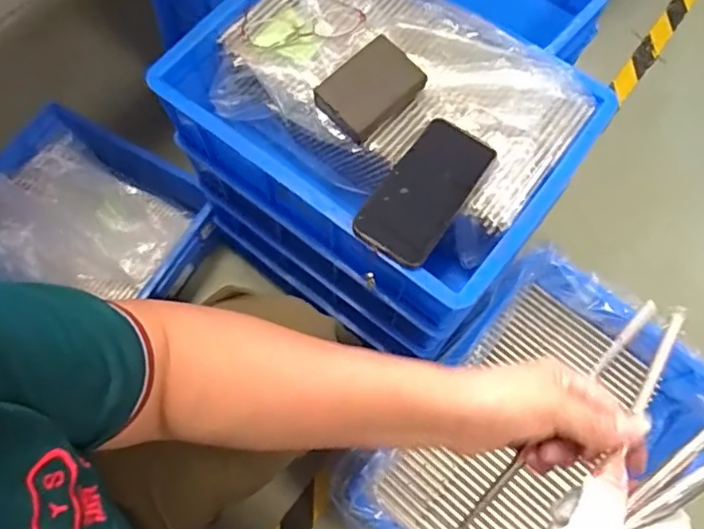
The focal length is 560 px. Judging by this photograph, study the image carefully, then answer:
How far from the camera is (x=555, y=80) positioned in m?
0.58

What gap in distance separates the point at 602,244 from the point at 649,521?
714 mm

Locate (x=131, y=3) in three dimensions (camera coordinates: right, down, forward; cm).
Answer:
(-41.9, -49.4, 105.8)

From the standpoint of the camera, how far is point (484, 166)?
21.96 inches

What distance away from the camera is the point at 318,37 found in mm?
604

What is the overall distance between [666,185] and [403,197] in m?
0.72

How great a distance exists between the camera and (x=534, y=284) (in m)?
0.75

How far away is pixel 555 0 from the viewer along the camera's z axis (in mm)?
869

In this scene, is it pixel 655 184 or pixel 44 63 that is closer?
pixel 655 184

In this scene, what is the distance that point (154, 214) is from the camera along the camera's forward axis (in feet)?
2.78

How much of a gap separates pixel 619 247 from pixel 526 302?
0.34m

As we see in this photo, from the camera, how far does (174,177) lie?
2.949ft

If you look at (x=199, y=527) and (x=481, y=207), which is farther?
(x=481, y=207)

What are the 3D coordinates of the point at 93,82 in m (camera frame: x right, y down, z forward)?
(-0.547, -0.385, 1.180)

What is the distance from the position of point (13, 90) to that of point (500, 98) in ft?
3.41

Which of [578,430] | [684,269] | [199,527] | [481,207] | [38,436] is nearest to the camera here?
[38,436]

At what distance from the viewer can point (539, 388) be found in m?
0.35

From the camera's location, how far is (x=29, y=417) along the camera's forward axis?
22.7cm

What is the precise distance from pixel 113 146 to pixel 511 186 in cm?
65.0

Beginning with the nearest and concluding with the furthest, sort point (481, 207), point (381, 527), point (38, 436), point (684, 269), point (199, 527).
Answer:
point (38, 436) → point (199, 527) → point (481, 207) → point (381, 527) → point (684, 269)

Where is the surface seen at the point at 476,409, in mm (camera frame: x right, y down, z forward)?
(78, 91, 348)

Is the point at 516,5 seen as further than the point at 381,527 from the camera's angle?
Yes

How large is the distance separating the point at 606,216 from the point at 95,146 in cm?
87.2
